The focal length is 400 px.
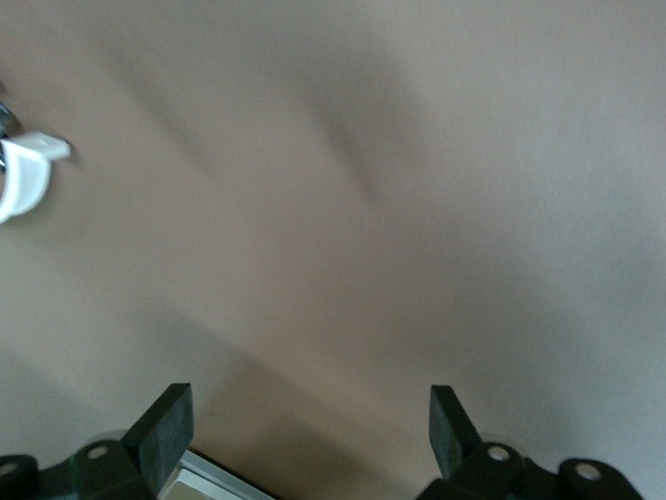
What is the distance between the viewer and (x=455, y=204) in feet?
0.766

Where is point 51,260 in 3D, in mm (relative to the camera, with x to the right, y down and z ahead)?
(-237, 5, 332)

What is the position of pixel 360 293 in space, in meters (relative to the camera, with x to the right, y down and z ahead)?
(0.017, 0.027, 0.280)

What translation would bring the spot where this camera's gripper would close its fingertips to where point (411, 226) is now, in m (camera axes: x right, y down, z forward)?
(0.056, -0.079, 0.082)

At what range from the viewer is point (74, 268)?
331 mm

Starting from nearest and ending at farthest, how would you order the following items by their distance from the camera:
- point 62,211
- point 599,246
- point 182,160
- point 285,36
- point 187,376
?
point 285,36 < point 599,246 < point 182,160 < point 62,211 < point 187,376

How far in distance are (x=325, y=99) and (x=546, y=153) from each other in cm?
12.1

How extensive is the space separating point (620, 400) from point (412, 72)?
0.862 feet

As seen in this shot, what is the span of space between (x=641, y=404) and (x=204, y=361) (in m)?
0.338

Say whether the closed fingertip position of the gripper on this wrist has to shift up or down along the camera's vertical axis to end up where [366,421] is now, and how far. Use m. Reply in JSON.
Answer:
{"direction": "down", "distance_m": 0.083}

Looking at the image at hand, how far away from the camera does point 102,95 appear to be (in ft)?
0.808

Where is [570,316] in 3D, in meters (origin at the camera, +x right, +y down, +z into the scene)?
(0.149, 0.039, 0.254)

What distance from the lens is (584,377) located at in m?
0.276

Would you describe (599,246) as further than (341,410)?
No

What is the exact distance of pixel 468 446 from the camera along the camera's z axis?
115 mm

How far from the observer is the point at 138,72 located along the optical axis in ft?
0.768

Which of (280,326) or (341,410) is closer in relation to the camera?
(280,326)

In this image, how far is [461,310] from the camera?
27.0cm

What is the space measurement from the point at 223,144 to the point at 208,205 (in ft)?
0.150

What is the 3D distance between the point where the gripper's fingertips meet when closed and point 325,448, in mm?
250

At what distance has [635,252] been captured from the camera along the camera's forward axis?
0.225m

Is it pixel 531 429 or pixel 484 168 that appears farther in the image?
pixel 531 429

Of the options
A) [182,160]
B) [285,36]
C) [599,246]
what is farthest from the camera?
[182,160]

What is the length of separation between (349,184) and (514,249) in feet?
0.347

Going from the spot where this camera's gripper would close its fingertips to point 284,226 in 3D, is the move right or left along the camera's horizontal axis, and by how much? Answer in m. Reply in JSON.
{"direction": "left", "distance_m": 0.024}

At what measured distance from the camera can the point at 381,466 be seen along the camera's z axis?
378 mm

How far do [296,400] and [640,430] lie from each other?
26.4 centimetres
